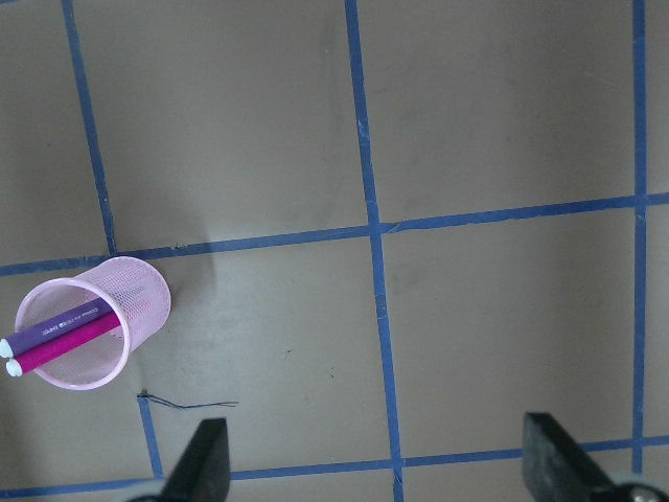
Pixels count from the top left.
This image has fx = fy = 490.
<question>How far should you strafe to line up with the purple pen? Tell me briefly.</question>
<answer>Should be 247 millimetres to the left.</answer>
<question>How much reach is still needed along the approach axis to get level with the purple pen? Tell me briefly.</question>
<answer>194 millimetres from the fingertips.</answer>
